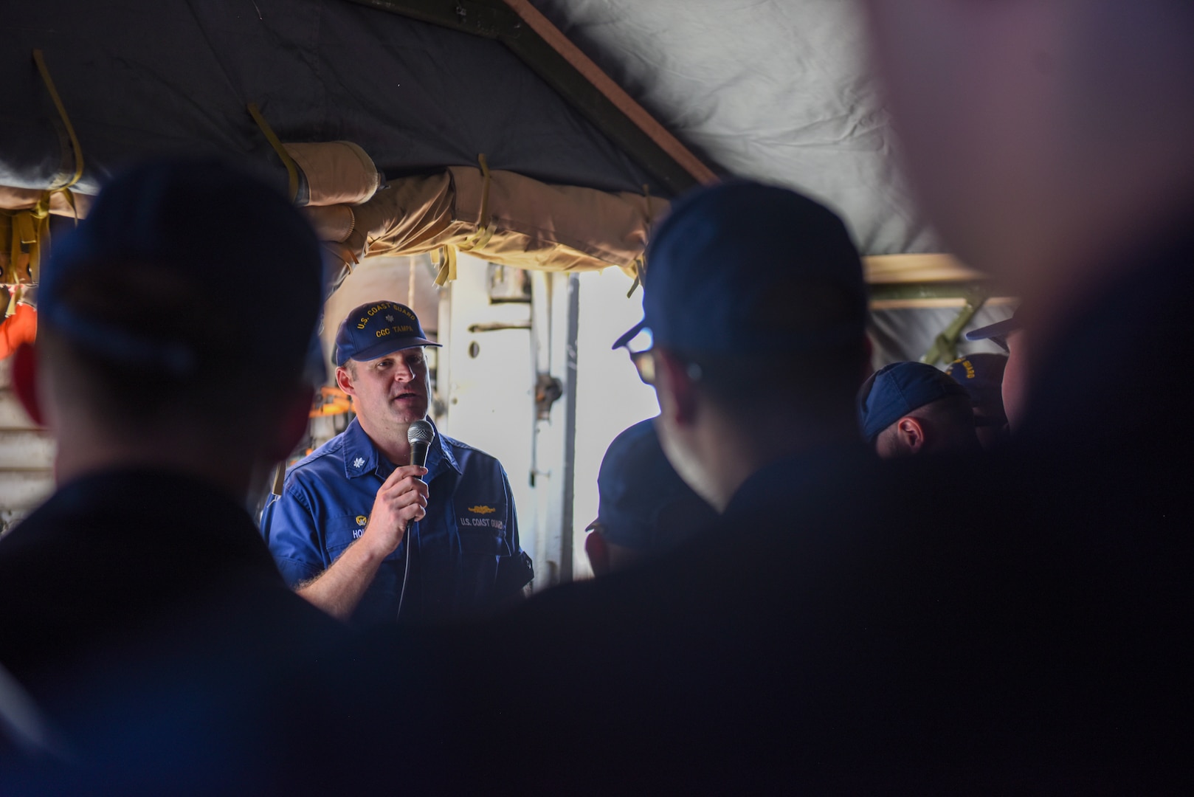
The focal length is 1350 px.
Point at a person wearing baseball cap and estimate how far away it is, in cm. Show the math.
Location: (751, 333)
Edge pixels: (722, 511), (758, 183)
Span in the image = √((758 − 722)² + (511 − 183)²) = 330 px
Actual span ≈ 28.6 cm
Depth = focal length × actual span ÷ span in the image = 1350 × 28.6 ÷ 330 = 117.0 cm
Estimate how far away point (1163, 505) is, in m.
1.18
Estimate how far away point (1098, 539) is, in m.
1.17
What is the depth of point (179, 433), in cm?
116.1
